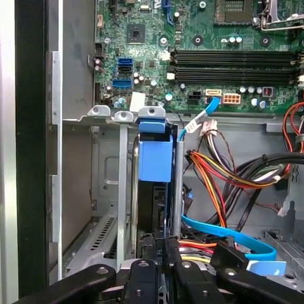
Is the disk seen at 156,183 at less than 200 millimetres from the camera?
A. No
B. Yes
B. Yes
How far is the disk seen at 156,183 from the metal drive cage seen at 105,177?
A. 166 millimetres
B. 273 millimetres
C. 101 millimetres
A. 166 millimetres
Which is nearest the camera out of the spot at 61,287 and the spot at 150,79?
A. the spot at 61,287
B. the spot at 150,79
A. the spot at 61,287
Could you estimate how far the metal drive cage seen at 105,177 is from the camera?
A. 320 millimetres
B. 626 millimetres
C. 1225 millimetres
A. 320 millimetres
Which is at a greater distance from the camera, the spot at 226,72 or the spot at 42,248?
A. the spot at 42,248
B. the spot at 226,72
B. the spot at 226,72
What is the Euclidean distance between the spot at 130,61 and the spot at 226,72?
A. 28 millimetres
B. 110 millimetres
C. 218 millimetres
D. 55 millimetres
B. 110 millimetres
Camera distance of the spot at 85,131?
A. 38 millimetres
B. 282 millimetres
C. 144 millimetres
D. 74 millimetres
B. 282 millimetres
